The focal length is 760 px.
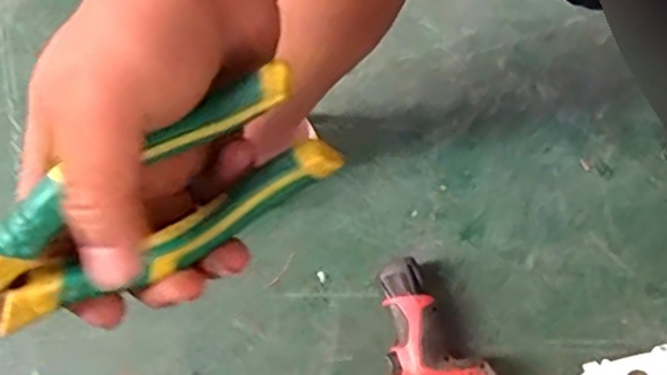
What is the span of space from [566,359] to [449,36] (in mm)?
405

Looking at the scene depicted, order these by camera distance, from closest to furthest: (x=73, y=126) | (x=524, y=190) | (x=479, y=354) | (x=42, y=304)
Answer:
(x=73, y=126), (x=42, y=304), (x=479, y=354), (x=524, y=190)

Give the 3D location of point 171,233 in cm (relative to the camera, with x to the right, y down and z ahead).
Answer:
(-6.1, 1.8, 30.1)

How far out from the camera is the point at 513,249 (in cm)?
79.7

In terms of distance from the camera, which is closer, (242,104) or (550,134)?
(242,104)

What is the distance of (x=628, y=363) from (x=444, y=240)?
229 mm

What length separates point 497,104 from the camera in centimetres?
86.4

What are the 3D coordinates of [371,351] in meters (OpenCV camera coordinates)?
(0.041, 0.172, 0.788)

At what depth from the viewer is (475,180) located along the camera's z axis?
834mm

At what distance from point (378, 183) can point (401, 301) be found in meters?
0.155

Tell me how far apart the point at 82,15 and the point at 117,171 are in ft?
0.196

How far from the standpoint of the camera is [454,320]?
76.9 centimetres

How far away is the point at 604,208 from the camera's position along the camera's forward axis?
0.798m

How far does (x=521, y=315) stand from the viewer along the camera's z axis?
76.2 centimetres

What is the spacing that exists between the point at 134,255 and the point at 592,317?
0.608m

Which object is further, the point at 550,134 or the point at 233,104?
the point at 550,134

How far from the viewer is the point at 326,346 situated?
78.3cm

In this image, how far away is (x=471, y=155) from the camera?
845 mm

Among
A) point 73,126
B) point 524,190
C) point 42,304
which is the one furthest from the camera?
point 524,190

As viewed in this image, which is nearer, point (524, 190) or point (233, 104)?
point (233, 104)

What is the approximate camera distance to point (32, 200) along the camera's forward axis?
281 millimetres

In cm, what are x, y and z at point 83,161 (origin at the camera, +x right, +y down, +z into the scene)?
(-7.9, -0.8, 25.5)

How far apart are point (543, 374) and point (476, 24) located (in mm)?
424
